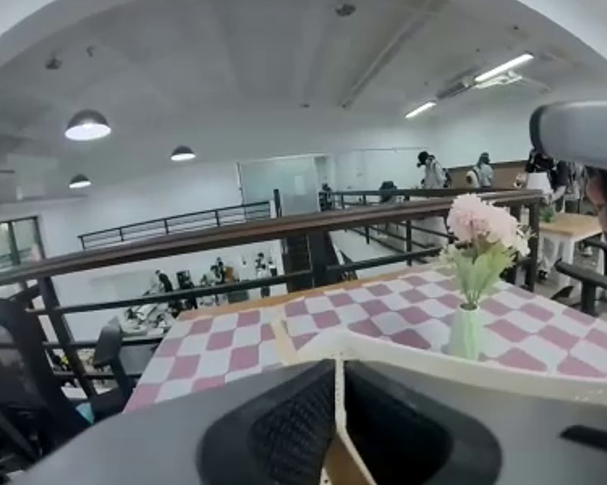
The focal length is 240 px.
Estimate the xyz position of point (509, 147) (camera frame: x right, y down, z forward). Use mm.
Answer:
(4412, -2099, 4078)

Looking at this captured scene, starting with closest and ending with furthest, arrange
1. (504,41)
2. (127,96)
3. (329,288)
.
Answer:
(329,288) < (504,41) < (127,96)

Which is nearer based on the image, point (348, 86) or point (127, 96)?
point (127, 96)

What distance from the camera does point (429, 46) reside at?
309.0 cm

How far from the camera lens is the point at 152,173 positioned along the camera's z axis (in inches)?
221.87

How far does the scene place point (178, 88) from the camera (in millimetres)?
4076

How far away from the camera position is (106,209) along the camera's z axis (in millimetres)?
5643

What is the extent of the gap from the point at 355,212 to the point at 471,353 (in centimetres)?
77.3

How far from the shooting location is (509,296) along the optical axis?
557mm

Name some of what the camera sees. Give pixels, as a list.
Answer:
- hanger (361, 480)

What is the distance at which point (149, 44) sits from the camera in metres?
2.65

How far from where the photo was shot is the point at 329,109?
230.70 inches

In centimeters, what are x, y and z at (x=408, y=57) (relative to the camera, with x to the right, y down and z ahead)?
(179.6, -333.6, 351.7)

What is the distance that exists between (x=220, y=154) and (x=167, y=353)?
20.128 ft

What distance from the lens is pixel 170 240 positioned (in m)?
0.93

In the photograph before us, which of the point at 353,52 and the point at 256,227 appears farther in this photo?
the point at 353,52

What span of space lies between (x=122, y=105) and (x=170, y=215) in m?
2.95

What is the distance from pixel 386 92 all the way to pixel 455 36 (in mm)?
2399
